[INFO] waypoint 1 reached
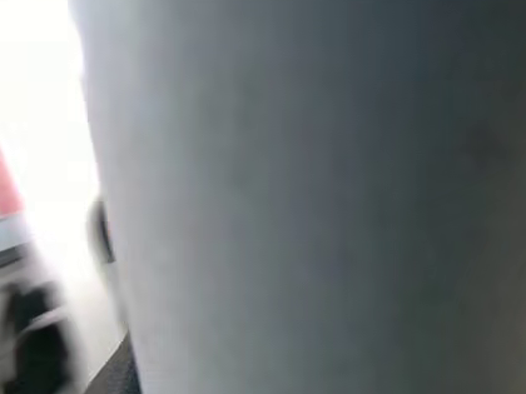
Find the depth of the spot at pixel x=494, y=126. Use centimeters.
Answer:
Around 4.3 centimetres.
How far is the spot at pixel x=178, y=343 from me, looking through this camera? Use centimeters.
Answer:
Around 5.5 centimetres.
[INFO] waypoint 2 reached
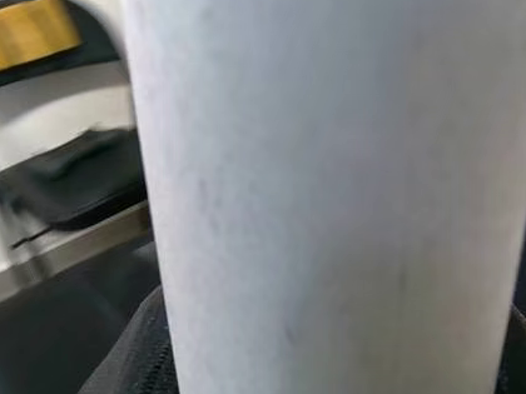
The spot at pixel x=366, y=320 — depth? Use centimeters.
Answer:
Around 5.4 centimetres.
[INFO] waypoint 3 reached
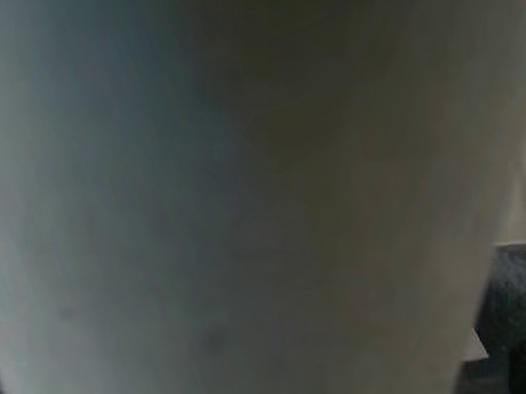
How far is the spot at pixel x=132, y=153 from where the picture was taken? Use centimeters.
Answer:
Around 4.9 centimetres.
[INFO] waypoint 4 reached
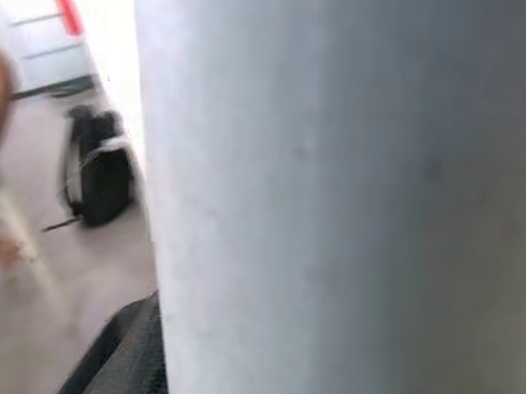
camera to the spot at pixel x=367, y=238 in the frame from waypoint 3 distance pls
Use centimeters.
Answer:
Around 5.1 centimetres.
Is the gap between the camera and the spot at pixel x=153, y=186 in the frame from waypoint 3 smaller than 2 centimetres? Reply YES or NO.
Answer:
NO.
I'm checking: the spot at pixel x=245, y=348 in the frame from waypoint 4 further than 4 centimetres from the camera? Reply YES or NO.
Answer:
YES.
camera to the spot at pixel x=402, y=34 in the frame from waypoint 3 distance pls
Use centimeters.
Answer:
Around 4.6 centimetres.
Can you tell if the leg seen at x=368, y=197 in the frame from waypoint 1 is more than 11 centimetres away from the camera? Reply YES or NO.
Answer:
NO.
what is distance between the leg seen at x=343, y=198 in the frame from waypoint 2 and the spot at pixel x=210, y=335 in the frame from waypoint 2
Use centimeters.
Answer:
Around 2.1 centimetres.
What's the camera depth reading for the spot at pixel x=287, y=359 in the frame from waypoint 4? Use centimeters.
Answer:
Around 5.4 centimetres.
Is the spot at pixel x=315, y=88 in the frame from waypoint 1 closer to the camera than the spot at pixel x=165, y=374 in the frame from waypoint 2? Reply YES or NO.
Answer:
YES.
